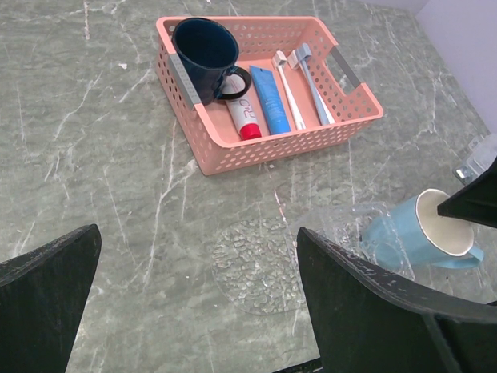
Input: Would moving the gripper rightward in the image take it from the light blue mug at [434, 237] toward the dark blue mug at [206, 45]?
Output: no
Input: Which direction, left or right, should a viewer glance to move from the light blue mug at [434, 237] over to the dark blue mug at [206, 45] in this picture?
Output: left
Input: If you slide a sheet of paper down over the printed photo from its top edge, which of the dark blue mug at [206, 45] or the light blue mug at [434, 237] gets hidden first?
Output: the dark blue mug
